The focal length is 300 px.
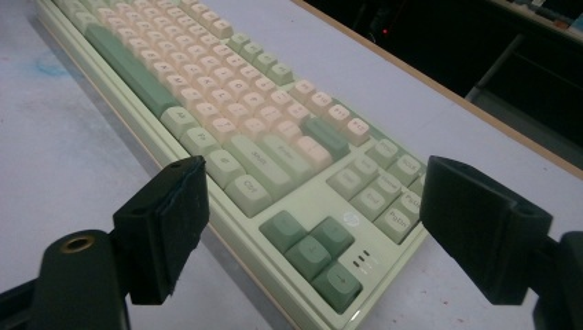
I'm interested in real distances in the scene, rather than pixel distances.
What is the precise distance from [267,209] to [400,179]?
99 mm

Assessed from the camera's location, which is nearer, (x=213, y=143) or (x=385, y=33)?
(x=213, y=143)

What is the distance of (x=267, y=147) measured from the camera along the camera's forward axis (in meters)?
0.193

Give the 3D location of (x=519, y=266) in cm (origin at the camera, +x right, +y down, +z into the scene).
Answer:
(5.2, 2.3, 6.8)

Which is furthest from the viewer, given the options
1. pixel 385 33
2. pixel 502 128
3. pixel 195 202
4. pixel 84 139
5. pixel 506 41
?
pixel 385 33

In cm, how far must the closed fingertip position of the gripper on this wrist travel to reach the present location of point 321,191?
7.4

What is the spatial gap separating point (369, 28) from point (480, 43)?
63.9 cm

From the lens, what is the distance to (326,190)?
0.613ft

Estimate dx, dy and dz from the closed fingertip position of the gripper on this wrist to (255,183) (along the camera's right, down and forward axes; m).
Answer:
(-0.029, 0.004, 0.056)

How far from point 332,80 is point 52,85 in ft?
0.876

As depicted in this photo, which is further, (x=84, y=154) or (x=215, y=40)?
(x=215, y=40)

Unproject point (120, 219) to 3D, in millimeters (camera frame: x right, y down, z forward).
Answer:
(-37, 12, 64)

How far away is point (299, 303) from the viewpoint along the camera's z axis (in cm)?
13.7

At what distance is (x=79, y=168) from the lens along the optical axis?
17.7 centimetres

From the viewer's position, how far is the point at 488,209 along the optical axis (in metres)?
0.073

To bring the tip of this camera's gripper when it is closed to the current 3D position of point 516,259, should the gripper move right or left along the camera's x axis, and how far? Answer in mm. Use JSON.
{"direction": "right", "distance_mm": 43}

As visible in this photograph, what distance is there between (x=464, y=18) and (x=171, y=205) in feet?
5.944

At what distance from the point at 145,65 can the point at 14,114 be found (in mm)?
87

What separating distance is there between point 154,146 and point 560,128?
5.701 feet

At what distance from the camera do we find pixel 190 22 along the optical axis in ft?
0.913

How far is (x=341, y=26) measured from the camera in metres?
0.579

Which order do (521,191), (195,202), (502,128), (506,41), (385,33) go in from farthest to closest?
1. (385,33)
2. (506,41)
3. (502,128)
4. (521,191)
5. (195,202)

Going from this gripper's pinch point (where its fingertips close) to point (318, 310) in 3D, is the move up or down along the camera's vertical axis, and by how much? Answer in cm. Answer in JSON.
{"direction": "down", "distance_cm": 5.9}

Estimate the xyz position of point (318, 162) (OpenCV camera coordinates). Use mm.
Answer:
(18, -1, 195)

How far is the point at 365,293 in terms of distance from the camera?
147mm

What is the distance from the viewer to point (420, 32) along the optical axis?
5.507 ft

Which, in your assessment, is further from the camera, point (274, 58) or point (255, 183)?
point (274, 58)
